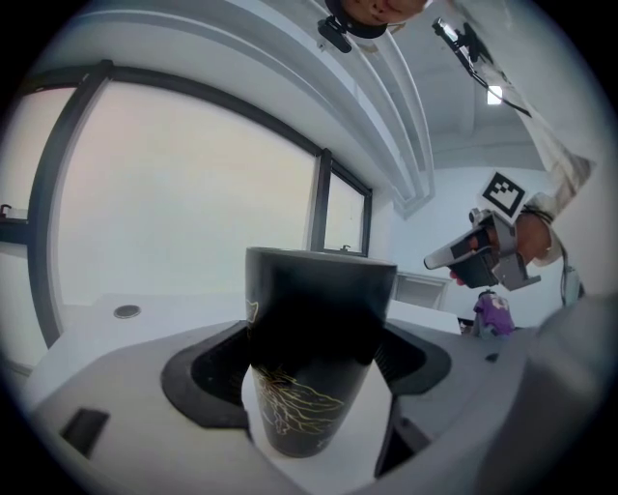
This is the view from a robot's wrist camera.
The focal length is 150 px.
Would you say point (285, 136) sits under 2 m away from the camera?
Answer:
Yes
the camera and the travel cup @ (318, 359) less than 0.19 m apart?
Answer:
Yes
what is distance between point (285, 136) and the travel cup @ (318, 359)
Roughly is fine.
Answer:
1.25 m
Which is the closer of the two, point (401, 237) or point (379, 138)?
Answer:
Point (379, 138)
